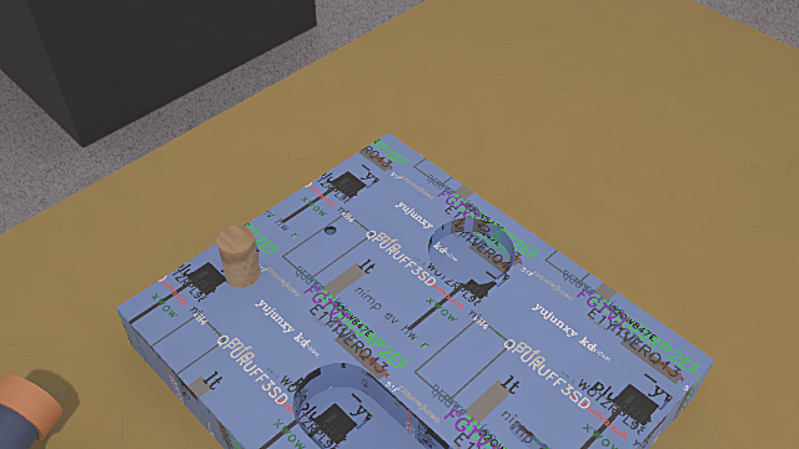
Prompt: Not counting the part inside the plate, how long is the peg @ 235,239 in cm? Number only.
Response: 2.7

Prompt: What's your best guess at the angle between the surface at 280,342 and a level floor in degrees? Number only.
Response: 0

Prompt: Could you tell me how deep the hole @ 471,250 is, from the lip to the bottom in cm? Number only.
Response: 1.1

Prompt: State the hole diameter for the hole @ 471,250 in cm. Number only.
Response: 4.5

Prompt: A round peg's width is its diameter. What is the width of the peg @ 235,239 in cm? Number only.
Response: 1.7

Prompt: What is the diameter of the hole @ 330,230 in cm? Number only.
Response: 0.6

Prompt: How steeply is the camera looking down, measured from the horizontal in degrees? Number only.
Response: 48

